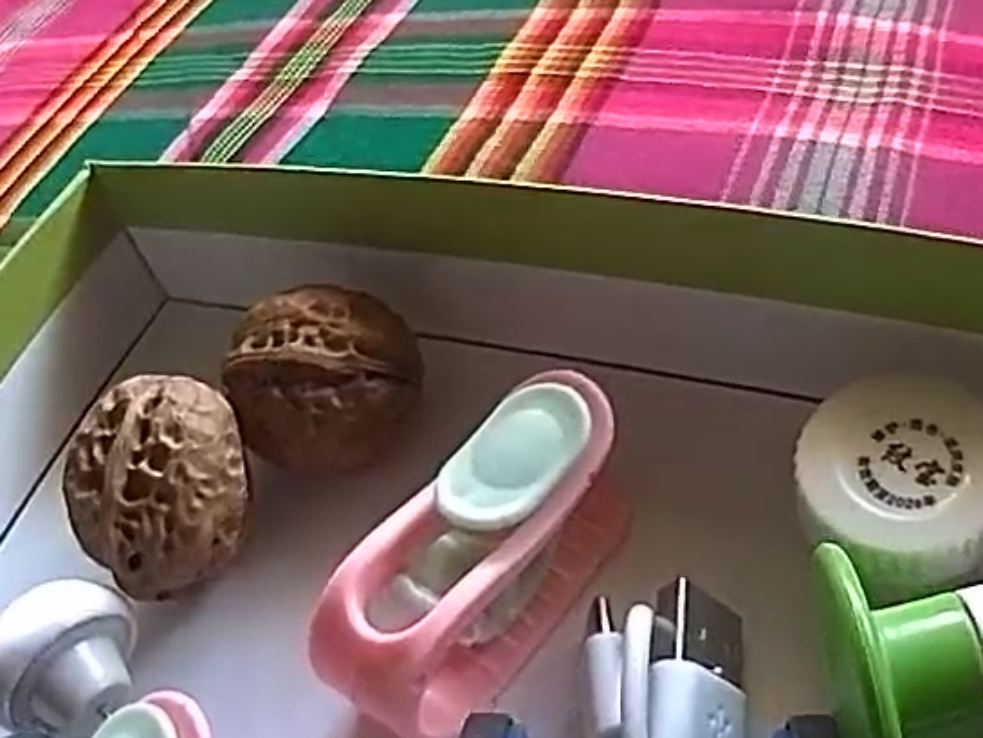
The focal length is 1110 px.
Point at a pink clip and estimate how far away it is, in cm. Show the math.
Pixel: (469, 608)
Edge pixels: (349, 700), (613, 433)
Apparent size = √((613 − 349)² + (700 − 433)²) = 375 px
Actual size ≈ 4.6 cm
Depth = focal length × actual size ÷ apparent size = 1110 × 4.6 ÷ 375 = 13.6 cm
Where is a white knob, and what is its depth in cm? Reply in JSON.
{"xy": [60, 648], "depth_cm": 12.9}
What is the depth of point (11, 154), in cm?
25.4
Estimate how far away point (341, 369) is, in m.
0.150
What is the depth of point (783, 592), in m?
0.142
